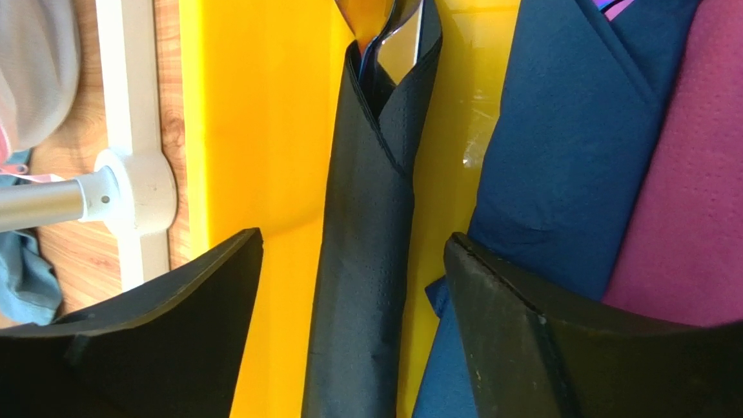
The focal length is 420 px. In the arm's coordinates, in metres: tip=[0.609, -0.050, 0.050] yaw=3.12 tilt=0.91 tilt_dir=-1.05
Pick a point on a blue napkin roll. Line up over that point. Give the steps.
Blue napkin roll: at (569, 155)
Where the gripper would land: (353, 238)
Error right in the picture ~ 0.069 m
Error up in the picture ~ 0.032 m
Picture right, in the arm's axes = (cos(yaw), sin(yaw)) = (cos(3.12), sin(3.12)) = (-1.000, 0.022)
Picture up, in the arm's axes = (-sin(yaw), cos(yaw)) = (-0.022, -1.000)
Move = error right * picture right + error up * picture up = 0.069 * (-1.000, 0.022) + 0.032 * (-0.022, -1.000) = (-0.070, -0.030) m
Goal = tip + move = (0.609, -0.050) + (-0.070, -0.030) = (0.539, -0.080) m
Length of the move = sqrt((-0.070)**2 + (-0.030)**2) = 0.076 m
Lined up to begin with (within 0.02 m)? 0.076 >= 0.02, so no
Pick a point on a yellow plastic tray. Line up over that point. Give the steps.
Yellow plastic tray: at (259, 106)
Where the gripper would land: (353, 238)
Error right in the picture ~ -0.027 m
Error up in the picture ~ 0.046 m
Picture right, in the arm's axes = (cos(yaw), sin(yaw)) = (cos(3.12), sin(3.12)) = (-1.000, 0.022)
Picture up, in the arm's axes = (-sin(yaw), cos(yaw)) = (-0.022, -1.000)
Move = error right * picture right + error up * picture up = -0.027 * (-1.000, 0.022) + 0.046 * (-0.022, -1.000) = (0.026, -0.047) m
Goal = tip + move = (0.609, -0.050) + (0.026, -0.047) = (0.635, -0.097) m
Length of the move = sqrt(0.026**2 + (-0.047)**2) = 0.054 m
Lined up to begin with (within 0.02 m)? 0.054 >= 0.02, so no
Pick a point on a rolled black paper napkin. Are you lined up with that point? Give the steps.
Rolled black paper napkin: at (365, 174)
Where the gripper would land: (353, 238)
Error right in the picture ~ 0.008 m
Error up in the picture ~ 0.023 m
Picture right, in the arm's axes = (cos(yaw), sin(yaw)) = (cos(3.12), sin(3.12)) = (-1.000, 0.022)
Picture up, in the arm's axes = (-sin(yaw), cos(yaw)) = (-0.022, -1.000)
Move = error right * picture right + error up * picture up = 0.008 * (-1.000, 0.022) + 0.023 * (-0.022, -1.000) = (-0.009, -0.023) m
Goal = tip + move = (0.609, -0.050) + (-0.009, -0.023) = (0.600, -0.073) m
Length of the move = sqrt((-0.009)**2 + (-0.023)**2) = 0.025 m
Lined up (within 0.02 m)? 0.025 >= 0.02, so no
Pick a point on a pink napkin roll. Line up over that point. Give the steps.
Pink napkin roll: at (714, 174)
Where the gripper would land: (353, 238)
Error right in the picture ~ 0.096 m
Error up in the picture ~ 0.028 m
Picture right, in the arm's axes = (cos(yaw), sin(yaw)) = (cos(3.12), sin(3.12)) = (-1.000, 0.022)
Picture up, in the arm's axes = (-sin(yaw), cos(yaw)) = (-0.022, -1.000)
Move = error right * picture right + error up * picture up = 0.096 * (-1.000, 0.022) + 0.028 * (-0.022, -1.000) = (-0.097, -0.026) m
Goal = tip + move = (0.609, -0.050) + (-0.097, -0.026) = (0.512, -0.076) m
Length of the move = sqrt((-0.097)**2 + (-0.026)**2) = 0.100 m
Lined up to begin with (within 0.02 m)? 0.100 >= 0.02, so no
